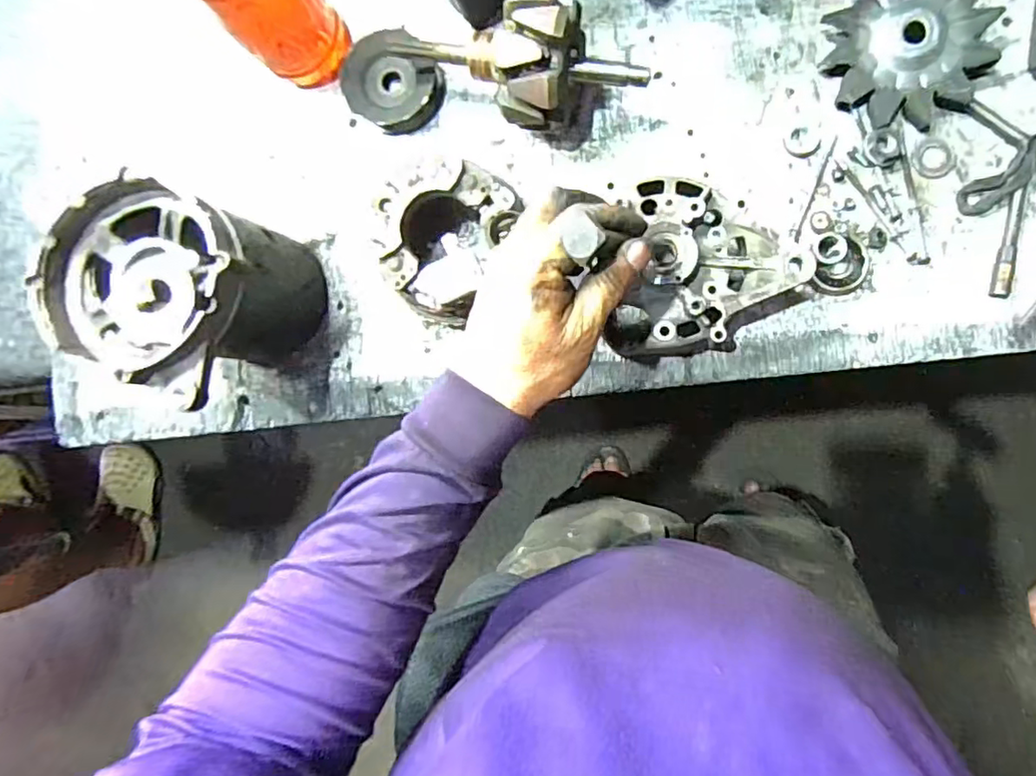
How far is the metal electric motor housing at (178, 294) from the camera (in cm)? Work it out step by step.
Edges: (50, 230), (308, 343)
Real size ≈ 21.6 cm
Size in the image = √((308 - 50)² + (343 - 230)²) = 282 px
Focal length ≈ 590 px
Depth = focal length × real size / size in the image = 590 × 21.6 / 282 = 45.2 cm
